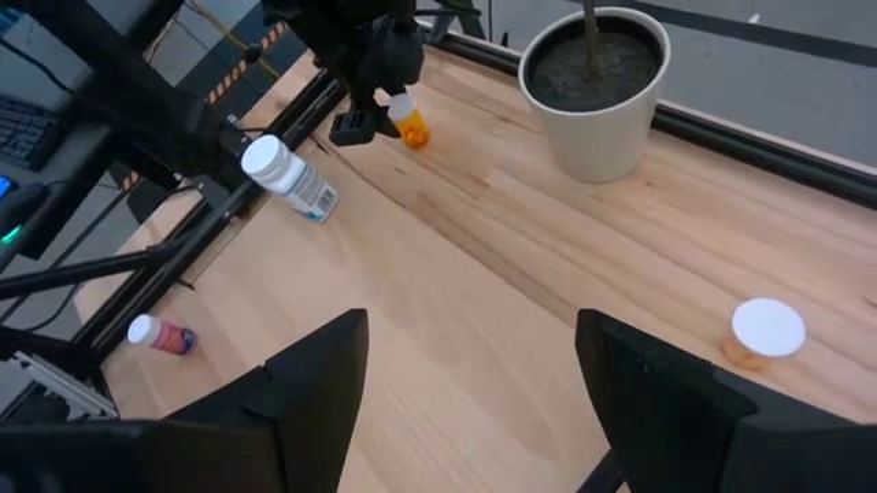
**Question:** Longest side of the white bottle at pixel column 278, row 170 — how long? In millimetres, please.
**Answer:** 90 millimetres

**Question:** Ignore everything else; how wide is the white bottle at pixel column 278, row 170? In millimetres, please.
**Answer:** 37 millimetres

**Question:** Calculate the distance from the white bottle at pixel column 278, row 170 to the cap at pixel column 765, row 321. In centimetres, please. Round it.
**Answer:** 40 centimetres

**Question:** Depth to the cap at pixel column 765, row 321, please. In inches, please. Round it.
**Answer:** 13 inches

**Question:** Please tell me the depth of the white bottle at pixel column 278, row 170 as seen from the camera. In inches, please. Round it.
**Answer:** 15 inches

